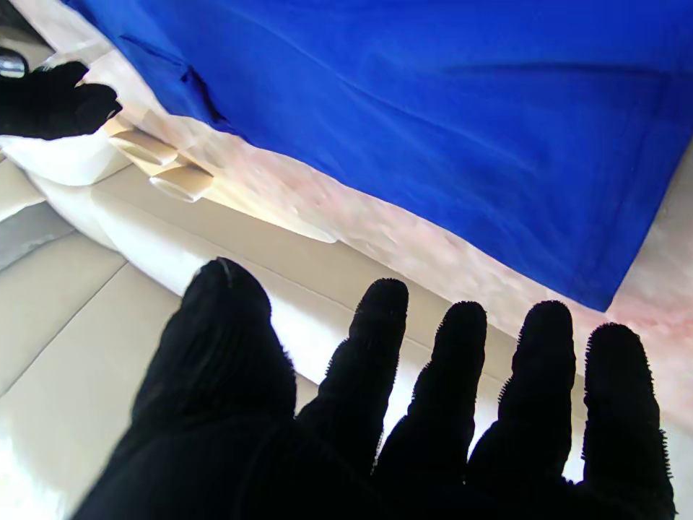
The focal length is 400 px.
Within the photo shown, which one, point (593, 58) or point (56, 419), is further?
point (56, 419)

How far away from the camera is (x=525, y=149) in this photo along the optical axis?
0.176 metres

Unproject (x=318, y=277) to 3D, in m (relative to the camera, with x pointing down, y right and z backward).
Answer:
(0.020, -0.030, -0.454)

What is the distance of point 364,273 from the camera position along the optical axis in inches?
17.55

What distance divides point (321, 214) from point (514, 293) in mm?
219

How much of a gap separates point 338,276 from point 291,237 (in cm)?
9.8

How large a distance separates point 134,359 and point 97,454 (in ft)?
0.311

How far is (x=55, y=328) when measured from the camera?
0.498 metres

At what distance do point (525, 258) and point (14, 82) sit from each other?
1.326ft

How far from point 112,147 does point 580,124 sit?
0.764 m

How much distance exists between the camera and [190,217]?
558mm

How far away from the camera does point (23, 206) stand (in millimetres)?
672

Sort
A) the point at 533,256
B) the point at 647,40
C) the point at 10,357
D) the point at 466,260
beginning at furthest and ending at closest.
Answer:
the point at 10,357, the point at 466,260, the point at 533,256, the point at 647,40

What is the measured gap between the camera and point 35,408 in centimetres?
43.5

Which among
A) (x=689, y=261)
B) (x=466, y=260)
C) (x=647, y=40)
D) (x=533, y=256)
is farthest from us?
(x=466, y=260)

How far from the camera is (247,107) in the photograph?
346 mm

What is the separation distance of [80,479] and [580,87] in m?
0.480

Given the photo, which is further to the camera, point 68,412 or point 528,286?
point 68,412

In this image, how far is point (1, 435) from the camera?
42.5cm

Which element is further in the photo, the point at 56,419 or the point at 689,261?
the point at 56,419

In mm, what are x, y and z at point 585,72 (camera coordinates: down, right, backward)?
(-67, 86, -134)

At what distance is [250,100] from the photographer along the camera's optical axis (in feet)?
1.086

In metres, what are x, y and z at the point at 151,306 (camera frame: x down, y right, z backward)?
(0.056, -0.229, -0.491)
